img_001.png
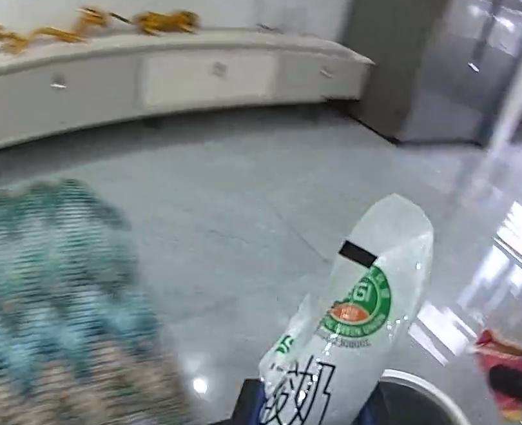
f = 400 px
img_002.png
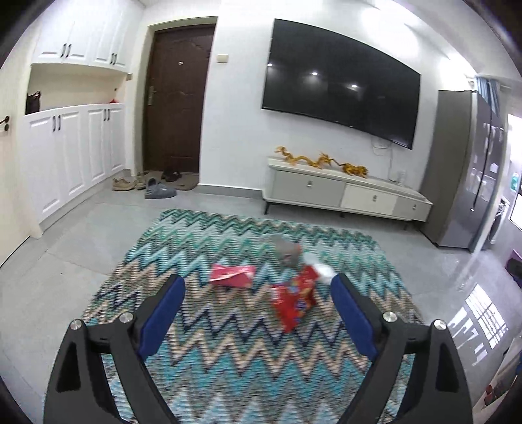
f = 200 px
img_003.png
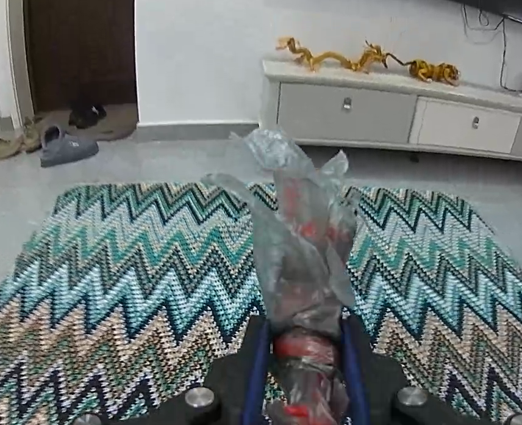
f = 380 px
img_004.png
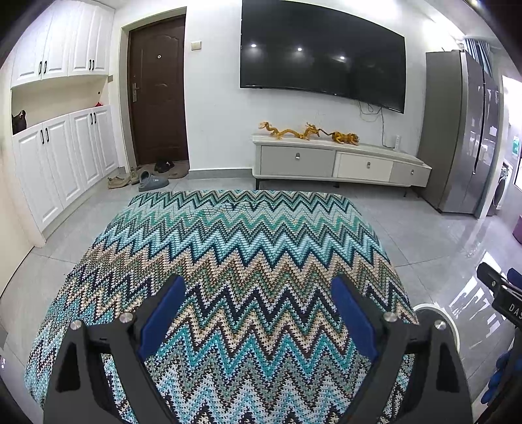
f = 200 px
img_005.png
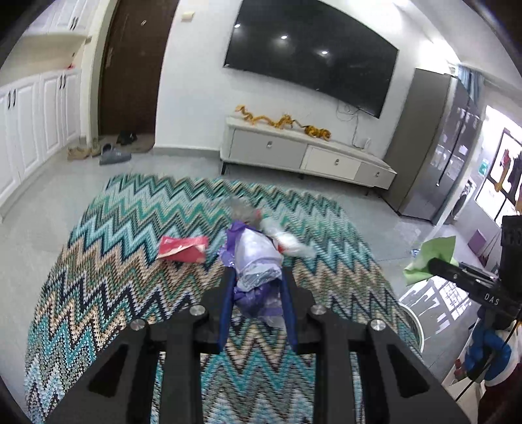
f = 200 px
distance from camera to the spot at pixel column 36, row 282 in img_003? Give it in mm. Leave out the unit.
343

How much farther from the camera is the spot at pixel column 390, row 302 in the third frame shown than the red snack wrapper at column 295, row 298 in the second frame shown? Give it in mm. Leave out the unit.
83

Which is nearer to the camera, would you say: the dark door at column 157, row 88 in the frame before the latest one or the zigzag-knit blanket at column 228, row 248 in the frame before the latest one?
zigzag-knit blanket

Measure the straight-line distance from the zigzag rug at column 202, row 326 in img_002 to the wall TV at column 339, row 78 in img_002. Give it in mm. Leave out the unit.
1861

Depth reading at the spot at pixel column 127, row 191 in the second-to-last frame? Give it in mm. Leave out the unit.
1643

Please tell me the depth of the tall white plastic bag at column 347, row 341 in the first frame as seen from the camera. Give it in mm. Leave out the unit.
96

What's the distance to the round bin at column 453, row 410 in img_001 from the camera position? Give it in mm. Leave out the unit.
457

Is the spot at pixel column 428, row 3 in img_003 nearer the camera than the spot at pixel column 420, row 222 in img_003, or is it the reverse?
spot at pixel column 420, row 222 in img_003

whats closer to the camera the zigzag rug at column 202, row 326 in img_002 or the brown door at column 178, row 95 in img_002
zigzag rug

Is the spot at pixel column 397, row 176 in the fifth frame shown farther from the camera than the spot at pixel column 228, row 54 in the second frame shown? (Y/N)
Y

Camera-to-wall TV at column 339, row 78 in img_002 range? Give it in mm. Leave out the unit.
1282

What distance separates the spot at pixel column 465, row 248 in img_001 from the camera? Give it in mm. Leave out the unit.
1325

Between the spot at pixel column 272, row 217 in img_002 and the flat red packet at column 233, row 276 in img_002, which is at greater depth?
spot at pixel column 272, row 217 in img_002

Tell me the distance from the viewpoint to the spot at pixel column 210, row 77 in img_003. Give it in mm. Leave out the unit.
1665

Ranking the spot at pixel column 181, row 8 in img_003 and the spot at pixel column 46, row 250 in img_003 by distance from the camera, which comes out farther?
spot at pixel column 181, row 8 in img_003

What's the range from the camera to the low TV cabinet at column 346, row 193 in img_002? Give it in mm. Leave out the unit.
1546

